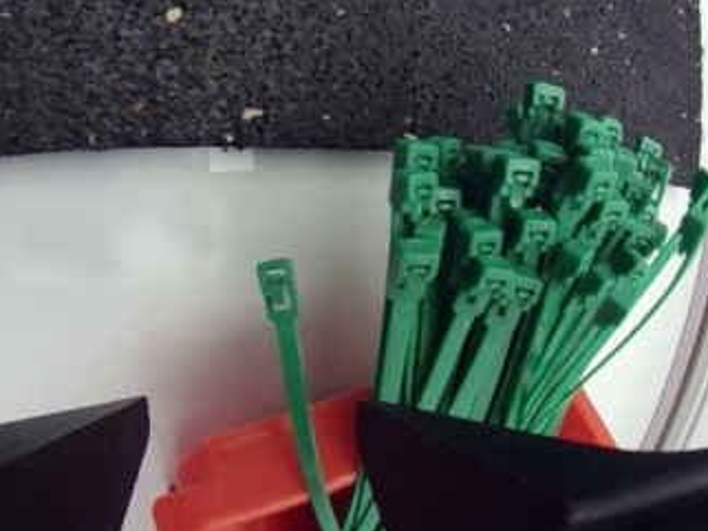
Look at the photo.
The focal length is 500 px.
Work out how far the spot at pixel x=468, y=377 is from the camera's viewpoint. ~11.3 centimeters
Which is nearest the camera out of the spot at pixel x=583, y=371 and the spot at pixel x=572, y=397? the spot at pixel x=583, y=371
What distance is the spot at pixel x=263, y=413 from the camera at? ~19.3 centimeters
